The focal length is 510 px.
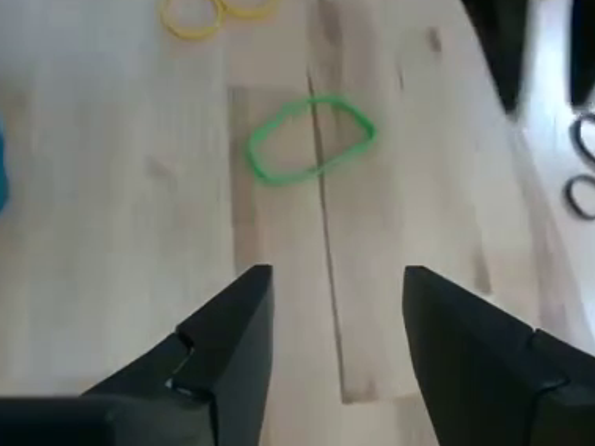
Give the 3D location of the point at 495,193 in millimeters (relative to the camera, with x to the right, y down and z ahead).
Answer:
(110, -16, 282)

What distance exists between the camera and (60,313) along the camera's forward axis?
0.671ft

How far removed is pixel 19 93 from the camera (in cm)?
22.7

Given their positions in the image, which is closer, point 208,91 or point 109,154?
point 109,154

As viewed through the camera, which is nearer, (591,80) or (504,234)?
(591,80)

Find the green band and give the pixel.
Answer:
[308, 138]

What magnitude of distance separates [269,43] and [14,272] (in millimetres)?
166

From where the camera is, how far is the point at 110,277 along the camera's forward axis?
21.4cm

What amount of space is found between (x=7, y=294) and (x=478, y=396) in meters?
0.189

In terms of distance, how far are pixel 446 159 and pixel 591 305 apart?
111mm

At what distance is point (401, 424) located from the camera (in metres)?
0.228

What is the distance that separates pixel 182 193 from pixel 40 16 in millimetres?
111

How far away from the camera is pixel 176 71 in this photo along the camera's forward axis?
252 millimetres

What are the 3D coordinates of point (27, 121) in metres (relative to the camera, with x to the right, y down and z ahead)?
(-0.119, -0.045, 0.224)

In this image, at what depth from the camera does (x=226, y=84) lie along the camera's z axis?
0.844 feet

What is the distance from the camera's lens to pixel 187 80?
0.825 feet

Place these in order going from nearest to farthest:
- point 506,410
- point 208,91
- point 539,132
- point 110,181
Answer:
point 506,410 → point 110,181 → point 208,91 → point 539,132

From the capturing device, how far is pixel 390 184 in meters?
0.265
